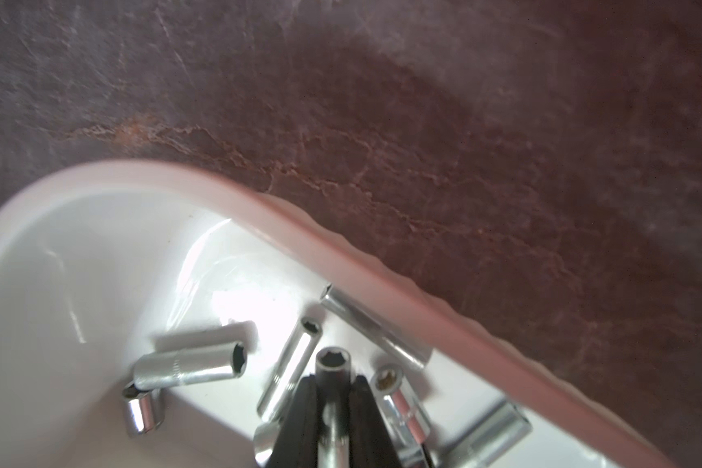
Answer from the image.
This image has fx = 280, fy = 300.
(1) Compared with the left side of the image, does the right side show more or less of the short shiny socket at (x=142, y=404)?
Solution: Less.
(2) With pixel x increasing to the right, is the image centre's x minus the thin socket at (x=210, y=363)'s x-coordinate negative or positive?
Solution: Positive.
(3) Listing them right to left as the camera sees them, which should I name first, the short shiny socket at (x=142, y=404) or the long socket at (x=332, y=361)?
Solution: The long socket.
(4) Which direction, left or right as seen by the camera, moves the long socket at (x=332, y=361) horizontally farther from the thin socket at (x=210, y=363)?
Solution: Right.
